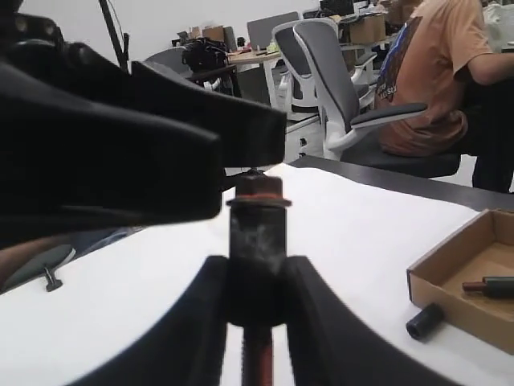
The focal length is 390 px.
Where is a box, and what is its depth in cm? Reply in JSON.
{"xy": [368, 30], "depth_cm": 321.3}
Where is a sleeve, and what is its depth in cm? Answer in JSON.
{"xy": [467, 36], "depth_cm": 121.0}
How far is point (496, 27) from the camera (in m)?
4.26
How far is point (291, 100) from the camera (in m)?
2.95
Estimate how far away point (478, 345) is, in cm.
34.3
